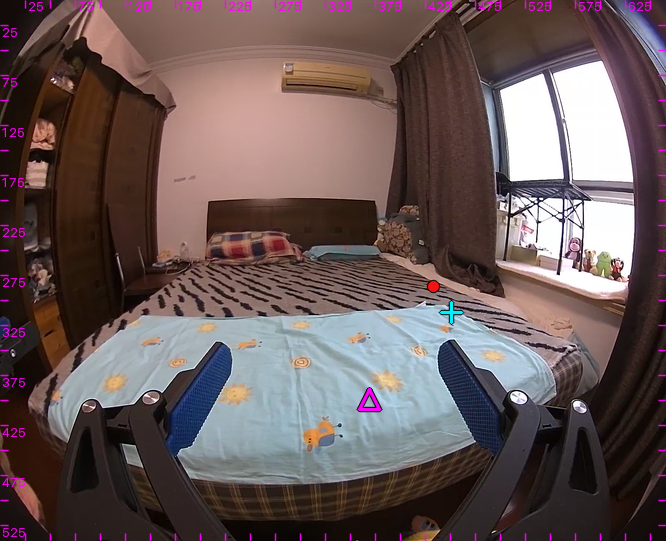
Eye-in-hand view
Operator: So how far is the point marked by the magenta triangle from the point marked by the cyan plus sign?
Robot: Roughly 0.57 meters.
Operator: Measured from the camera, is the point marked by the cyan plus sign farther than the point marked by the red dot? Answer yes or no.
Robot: No.
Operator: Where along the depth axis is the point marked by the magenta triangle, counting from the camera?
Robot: Roughly 0.40 meters.
